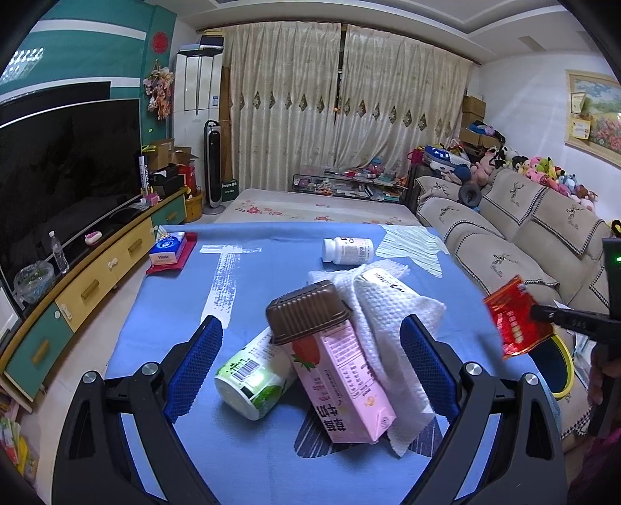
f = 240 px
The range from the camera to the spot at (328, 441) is 0.17 meters.
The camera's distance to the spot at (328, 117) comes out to 2.44 meters.
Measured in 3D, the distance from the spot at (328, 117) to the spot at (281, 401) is 2.85 meters.
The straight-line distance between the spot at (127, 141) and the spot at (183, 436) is 2.00 meters.
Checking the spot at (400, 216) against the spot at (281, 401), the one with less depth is the spot at (281, 401).
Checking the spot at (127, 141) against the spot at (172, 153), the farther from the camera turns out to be the spot at (172, 153).
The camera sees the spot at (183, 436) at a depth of 0.15 meters.
